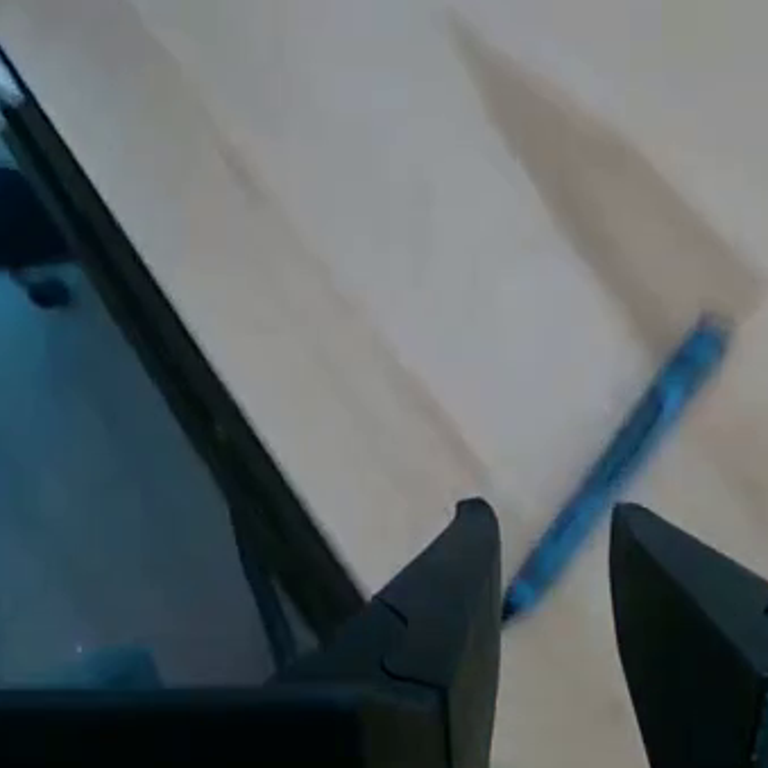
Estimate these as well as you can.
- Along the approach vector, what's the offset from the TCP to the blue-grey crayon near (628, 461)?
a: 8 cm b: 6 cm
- b
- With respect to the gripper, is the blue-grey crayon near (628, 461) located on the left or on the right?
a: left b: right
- b
